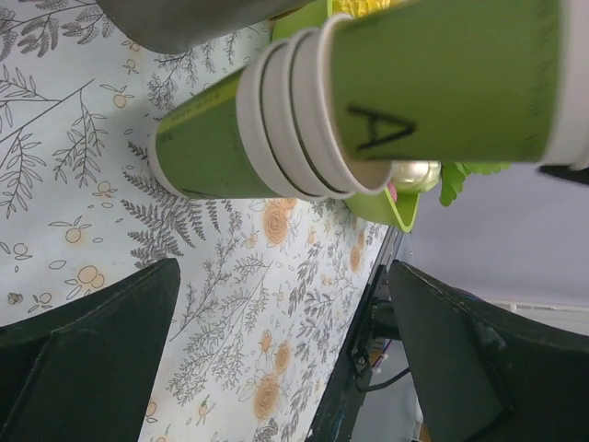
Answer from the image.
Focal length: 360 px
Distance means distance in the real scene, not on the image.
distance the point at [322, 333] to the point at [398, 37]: 383 millimeters
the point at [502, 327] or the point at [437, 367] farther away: the point at [437, 367]
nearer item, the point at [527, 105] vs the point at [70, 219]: the point at [527, 105]
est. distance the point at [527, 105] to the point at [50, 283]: 231 millimeters
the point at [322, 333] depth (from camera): 457 millimeters
